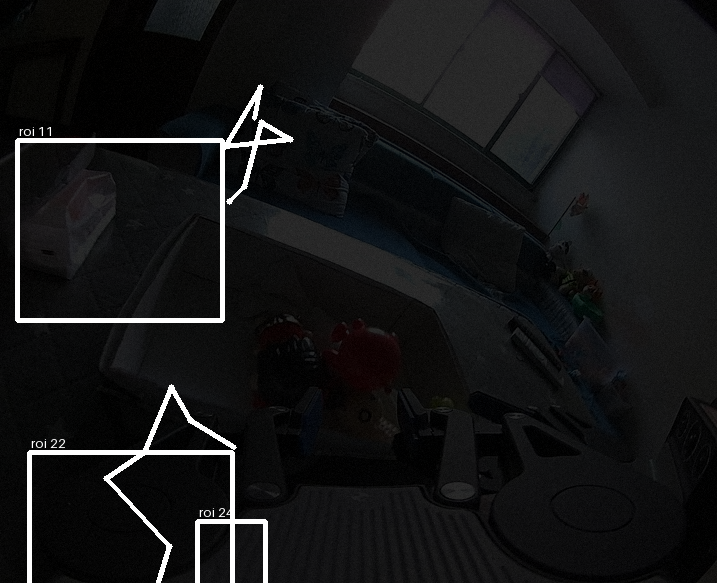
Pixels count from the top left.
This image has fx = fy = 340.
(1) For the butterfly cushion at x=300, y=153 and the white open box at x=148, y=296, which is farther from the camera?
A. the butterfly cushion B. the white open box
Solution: A.
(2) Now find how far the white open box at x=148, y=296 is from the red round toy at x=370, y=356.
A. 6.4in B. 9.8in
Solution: A.
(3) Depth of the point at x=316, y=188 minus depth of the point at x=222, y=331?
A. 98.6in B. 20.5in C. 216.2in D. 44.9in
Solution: D.
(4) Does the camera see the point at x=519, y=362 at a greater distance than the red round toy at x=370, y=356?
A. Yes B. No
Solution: A.
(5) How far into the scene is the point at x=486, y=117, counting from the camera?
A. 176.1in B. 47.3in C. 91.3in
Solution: C.
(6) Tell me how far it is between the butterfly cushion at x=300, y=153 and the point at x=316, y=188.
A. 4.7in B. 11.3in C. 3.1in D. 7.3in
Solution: D.
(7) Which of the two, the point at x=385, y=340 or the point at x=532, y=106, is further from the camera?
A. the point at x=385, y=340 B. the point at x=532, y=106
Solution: B.
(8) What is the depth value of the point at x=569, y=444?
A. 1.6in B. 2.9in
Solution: B.
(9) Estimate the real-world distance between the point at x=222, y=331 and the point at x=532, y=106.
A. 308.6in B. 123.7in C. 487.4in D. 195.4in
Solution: B.
